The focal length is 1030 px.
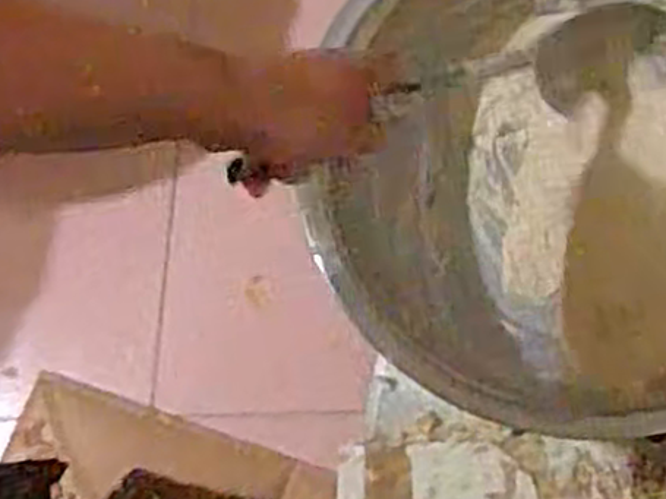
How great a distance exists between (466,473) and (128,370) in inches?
30.44

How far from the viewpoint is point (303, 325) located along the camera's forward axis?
54.00 inches

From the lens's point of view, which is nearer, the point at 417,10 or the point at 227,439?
the point at 417,10

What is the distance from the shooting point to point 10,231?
1.510 meters

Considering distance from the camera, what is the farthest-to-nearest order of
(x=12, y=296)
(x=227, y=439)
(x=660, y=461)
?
(x=12, y=296), (x=227, y=439), (x=660, y=461)

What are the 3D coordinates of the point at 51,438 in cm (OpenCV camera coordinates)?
(-33.4, 22.7, 136.6)

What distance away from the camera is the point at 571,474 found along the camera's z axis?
690 mm

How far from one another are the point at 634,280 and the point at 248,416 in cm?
71.7

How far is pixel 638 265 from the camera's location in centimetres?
70.7

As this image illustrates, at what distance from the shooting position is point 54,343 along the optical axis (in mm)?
1435

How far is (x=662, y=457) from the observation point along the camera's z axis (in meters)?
0.680

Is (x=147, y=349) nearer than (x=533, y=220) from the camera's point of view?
No

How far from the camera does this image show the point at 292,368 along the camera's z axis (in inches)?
53.17

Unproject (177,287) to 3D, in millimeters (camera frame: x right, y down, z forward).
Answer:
(-200, 48, 1437)

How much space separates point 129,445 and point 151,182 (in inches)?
14.42

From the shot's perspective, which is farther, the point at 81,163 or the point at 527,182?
the point at 81,163

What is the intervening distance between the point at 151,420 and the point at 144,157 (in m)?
0.369

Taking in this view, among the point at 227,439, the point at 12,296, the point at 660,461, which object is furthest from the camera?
the point at 12,296

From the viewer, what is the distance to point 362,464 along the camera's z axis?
0.720 meters

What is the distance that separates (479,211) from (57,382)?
808 millimetres

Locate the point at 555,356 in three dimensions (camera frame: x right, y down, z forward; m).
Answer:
(0.155, 0.076, 0.713)

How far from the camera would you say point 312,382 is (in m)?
1.330

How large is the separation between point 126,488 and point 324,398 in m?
0.249
